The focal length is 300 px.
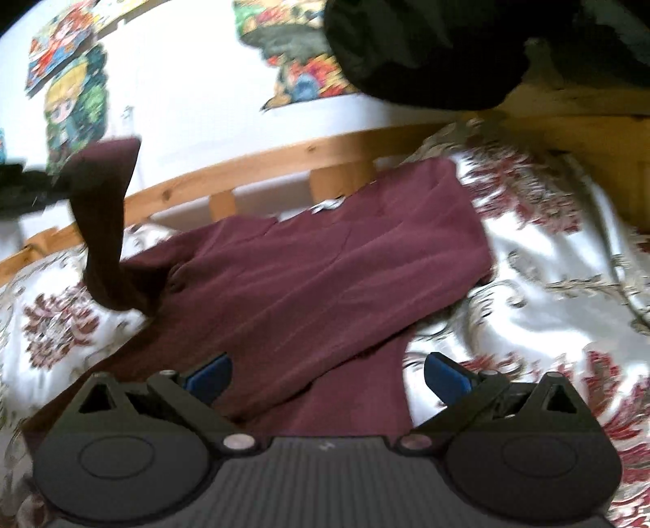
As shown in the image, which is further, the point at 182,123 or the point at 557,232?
the point at 182,123

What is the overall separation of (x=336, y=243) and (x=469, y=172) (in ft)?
0.597

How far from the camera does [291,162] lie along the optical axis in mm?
484

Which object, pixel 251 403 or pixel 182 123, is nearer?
pixel 251 403

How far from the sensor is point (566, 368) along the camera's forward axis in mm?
135

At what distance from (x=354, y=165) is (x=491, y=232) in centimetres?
30.2

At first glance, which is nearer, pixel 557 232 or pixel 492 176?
pixel 557 232

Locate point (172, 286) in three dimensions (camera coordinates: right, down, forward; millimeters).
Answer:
(-217, 6, 380)

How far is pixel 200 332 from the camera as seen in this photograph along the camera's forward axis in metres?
0.288

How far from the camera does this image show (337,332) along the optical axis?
233 mm

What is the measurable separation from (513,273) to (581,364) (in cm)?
10.8

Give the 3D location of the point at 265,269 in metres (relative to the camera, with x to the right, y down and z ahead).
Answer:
(-0.071, -0.015, 0.336)

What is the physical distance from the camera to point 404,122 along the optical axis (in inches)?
20.67

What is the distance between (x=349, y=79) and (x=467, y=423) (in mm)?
371

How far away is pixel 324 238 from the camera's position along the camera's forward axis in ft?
1.159

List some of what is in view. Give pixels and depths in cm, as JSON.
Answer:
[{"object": "floral satin bedspread", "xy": [549, 284], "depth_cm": 20.0}, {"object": "wooden bed rail", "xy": [260, 167], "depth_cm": 48.5}]

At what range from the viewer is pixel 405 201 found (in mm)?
344

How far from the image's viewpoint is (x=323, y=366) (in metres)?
0.211
